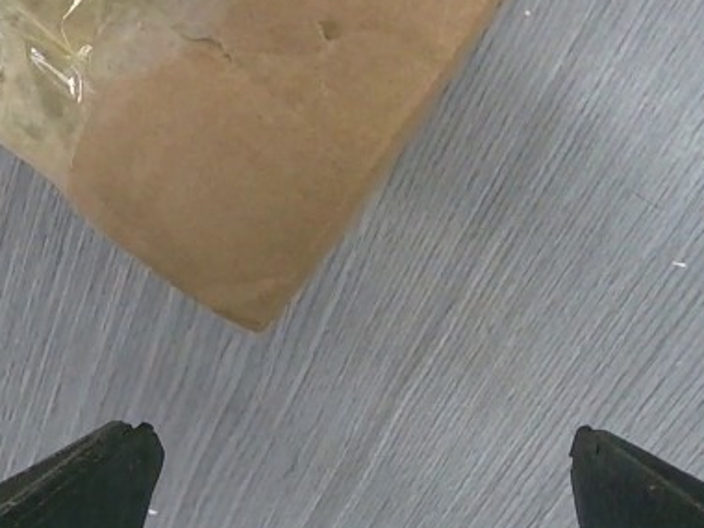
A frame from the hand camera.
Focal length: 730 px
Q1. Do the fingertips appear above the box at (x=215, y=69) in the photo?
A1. No.

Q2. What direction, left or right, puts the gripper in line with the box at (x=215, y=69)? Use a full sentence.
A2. From the hand's current position, the box at (x=215, y=69) is to the left.

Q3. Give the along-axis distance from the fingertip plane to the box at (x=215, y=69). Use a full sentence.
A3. The box at (x=215, y=69) lies ahead of the gripper tips, along the gripper axis, by 3.8 centimetres.

